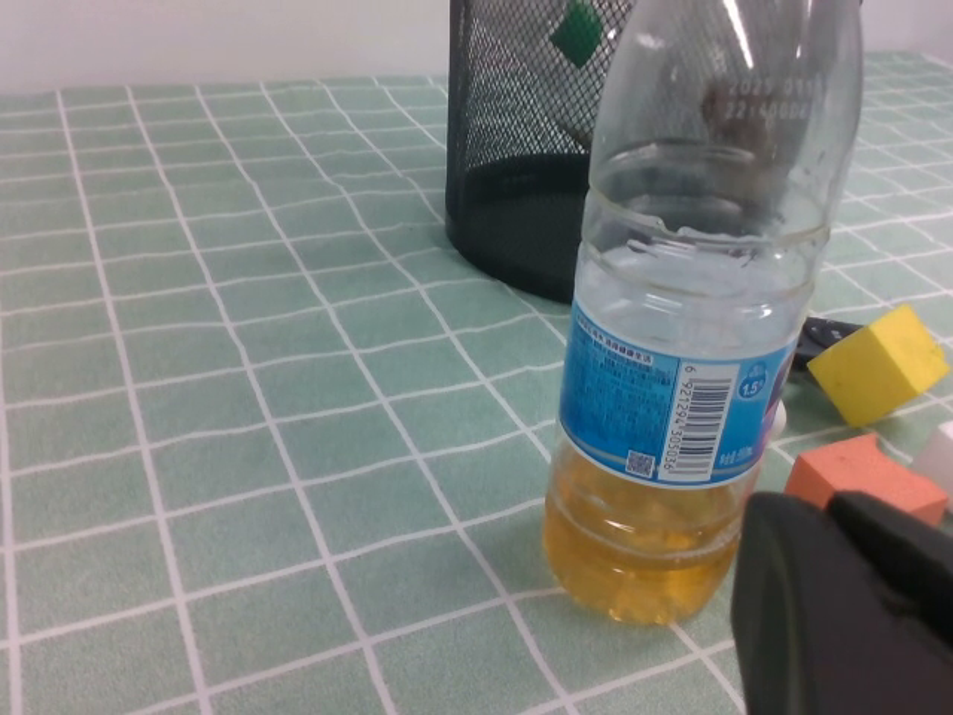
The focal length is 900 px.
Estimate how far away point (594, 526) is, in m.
0.272
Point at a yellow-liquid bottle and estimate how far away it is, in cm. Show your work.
Location: (699, 298)
Endpoints: (575, 274), (802, 324)
Size in the image = sqrt((802 - 575)^2 + (324 - 274)^2) = 232 px
True size: about 6.0 cm
Depth = focal length * true size / size in the image = 900 * 6.0 / 232 = 23.3 cm
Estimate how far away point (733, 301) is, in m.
0.221
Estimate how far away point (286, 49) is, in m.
0.728
